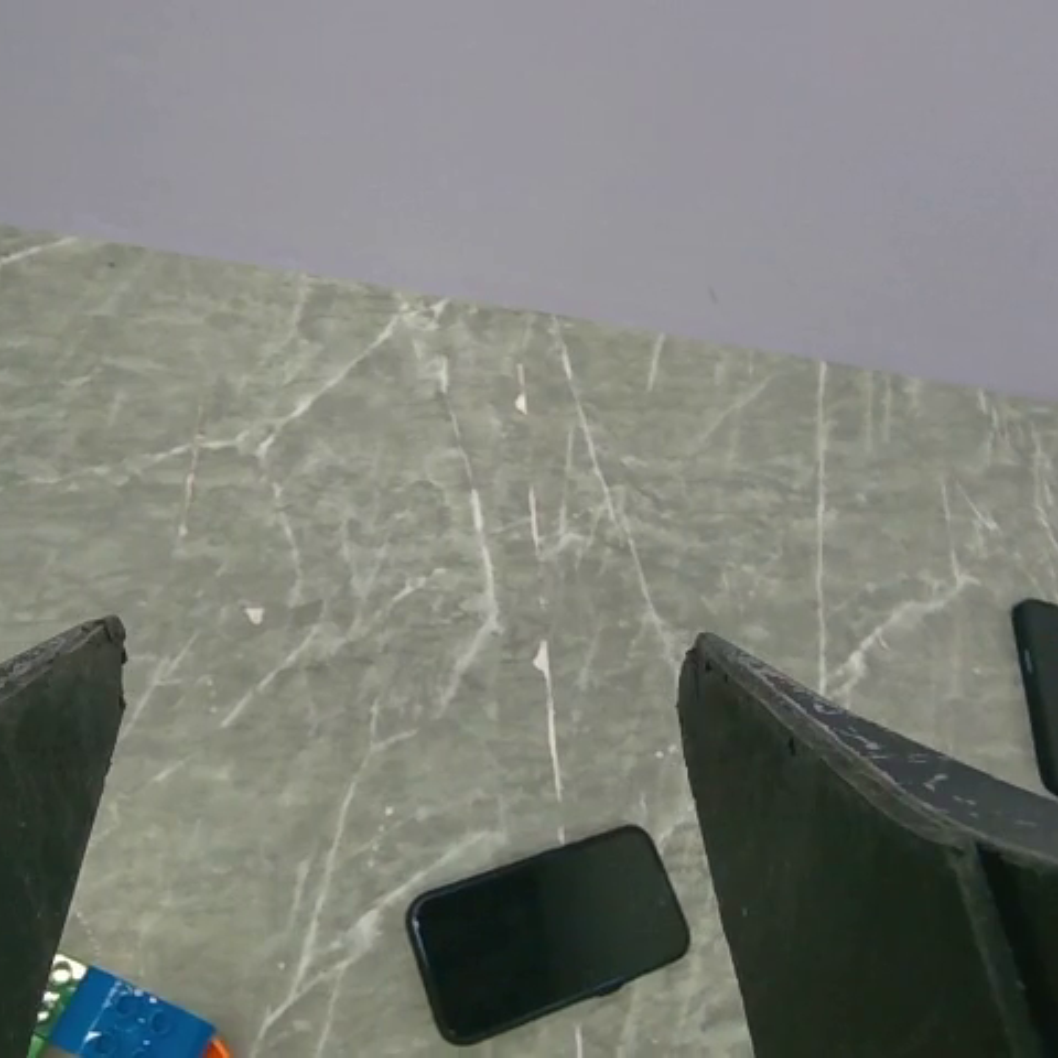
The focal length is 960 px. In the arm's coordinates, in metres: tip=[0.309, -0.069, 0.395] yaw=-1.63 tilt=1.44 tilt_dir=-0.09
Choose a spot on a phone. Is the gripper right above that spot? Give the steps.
Phone: pixel (554, 926)
Spot straight below the gripper: (204, 962)
Gap right in the image ≈ 0.181 m
Gap up in the image ≈ 0.026 m
Image right, in the arm's axes = (cos(yaw), sin(yaw)) = (cos(-1.63), sin(-1.63)) = (-0.059, -0.998)
Image up, in the arm's axes = (-sin(yaw), cos(yaw)) = (0.998, -0.059)
Move = gap right · image right + gap up · image up = 0.181 · (-0.059, -0.998) + 0.026 · (0.998, -0.059) = (0.015, -0.182) m
Goal = tip + move = (0.309, -0.069) + (0.015, -0.182) = (0.324, -0.251) m
Distance to move = √(0.015² + (-0.182)²) = 0.183 m
Lined up (within 0.02 m)? 0.183 ≥ 0.02, so no
